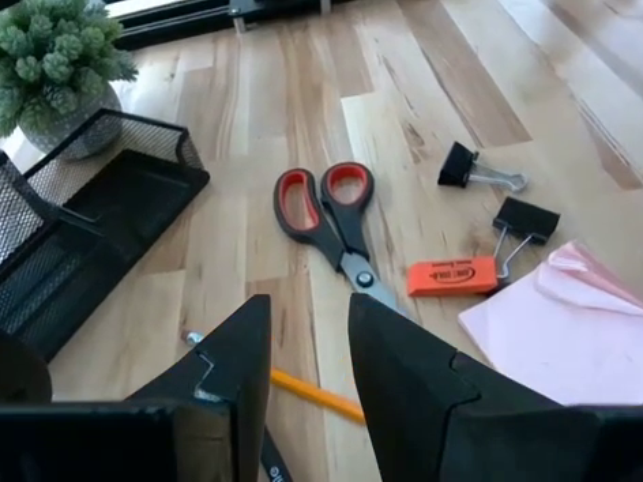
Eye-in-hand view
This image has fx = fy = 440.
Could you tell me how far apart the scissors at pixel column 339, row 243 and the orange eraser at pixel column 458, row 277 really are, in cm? Looks like 7.5 centimeters.
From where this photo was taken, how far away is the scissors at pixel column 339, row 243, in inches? Estimated at 11.4 inches.
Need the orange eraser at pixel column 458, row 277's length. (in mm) Looks like 48 millimeters.
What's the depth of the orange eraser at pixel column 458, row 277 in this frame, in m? That's 0.253 meters.
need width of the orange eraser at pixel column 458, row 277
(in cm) Around 2.0 centimeters, I'd say.
